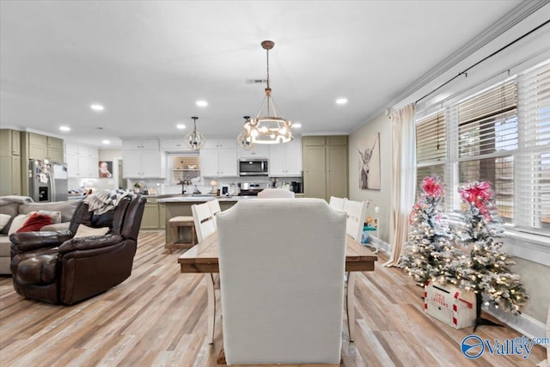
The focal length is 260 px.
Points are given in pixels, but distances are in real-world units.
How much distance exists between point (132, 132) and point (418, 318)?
6461 mm

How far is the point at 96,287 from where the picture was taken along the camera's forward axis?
8.49ft

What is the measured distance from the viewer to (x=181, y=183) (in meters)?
6.91

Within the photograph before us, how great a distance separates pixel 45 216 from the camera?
3.36m

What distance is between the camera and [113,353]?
175 centimetres

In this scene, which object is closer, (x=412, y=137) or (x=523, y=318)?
(x=523, y=318)

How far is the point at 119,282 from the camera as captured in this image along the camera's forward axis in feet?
9.34

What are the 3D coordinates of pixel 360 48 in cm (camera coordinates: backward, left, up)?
(-241, -79, 124)

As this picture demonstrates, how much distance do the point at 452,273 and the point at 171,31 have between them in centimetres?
305

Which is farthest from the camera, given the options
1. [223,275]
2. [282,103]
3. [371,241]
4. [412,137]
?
[371,241]

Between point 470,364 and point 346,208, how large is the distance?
1282 mm

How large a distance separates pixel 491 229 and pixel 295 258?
1.88 meters

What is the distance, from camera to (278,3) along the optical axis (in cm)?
180

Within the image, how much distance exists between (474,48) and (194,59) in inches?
102

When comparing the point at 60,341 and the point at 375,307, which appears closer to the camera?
the point at 60,341

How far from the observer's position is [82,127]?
5.53 m

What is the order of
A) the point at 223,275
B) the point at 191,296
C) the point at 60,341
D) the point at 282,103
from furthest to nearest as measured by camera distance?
1. the point at 282,103
2. the point at 191,296
3. the point at 60,341
4. the point at 223,275

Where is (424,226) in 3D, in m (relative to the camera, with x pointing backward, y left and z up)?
(-2.51, -1.44, -0.41)

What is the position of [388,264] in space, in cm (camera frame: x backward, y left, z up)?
(-356, -155, -110)

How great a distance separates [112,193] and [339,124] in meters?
4.31

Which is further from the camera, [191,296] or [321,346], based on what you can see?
[191,296]

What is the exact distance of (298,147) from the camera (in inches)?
262

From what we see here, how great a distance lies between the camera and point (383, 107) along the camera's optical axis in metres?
4.26
